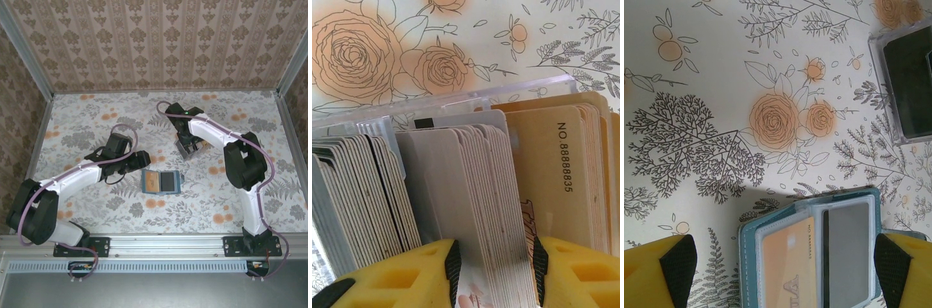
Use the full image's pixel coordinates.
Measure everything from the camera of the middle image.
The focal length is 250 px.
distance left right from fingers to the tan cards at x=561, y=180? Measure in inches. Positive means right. +1.0
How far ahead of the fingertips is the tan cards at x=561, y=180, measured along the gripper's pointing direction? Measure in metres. 0.015
